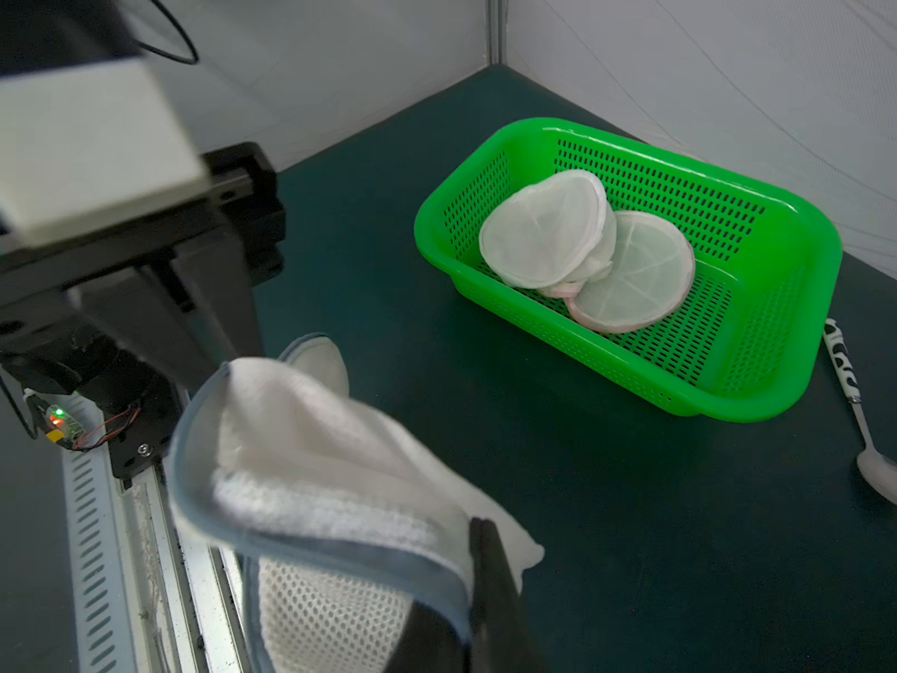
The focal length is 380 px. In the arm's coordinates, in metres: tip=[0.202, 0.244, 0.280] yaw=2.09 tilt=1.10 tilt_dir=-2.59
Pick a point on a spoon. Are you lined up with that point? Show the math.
Spoon: at (887, 484)
Where the gripper would land if lowered vertically: (482, 602)
Gap right in the picture ≈ 0.352 m
Gap up in the picture ≈ 0.078 m
Picture right, in the arm's axes = (cos(yaw), sin(yaw)) = (cos(2.09), sin(2.09)) = (-0.496, 0.868)
Picture up, in the arm's axes = (-sin(yaw), cos(yaw)) = (-0.868, -0.496)
Move = gap right * picture right + gap up * picture up = 0.352 * (-0.496, 0.868) + 0.078 * (-0.868, -0.496) = (-0.242, 0.267) m
New position = tip + move = (0.202, 0.244) + (-0.242, 0.267) = (-0.040, 0.511) m
Length of the move = sqrt((-0.242)^2 + 0.267^2) = 0.360 m
Lined up (within 0.02 m)? 0.360 >= 0.02, so no
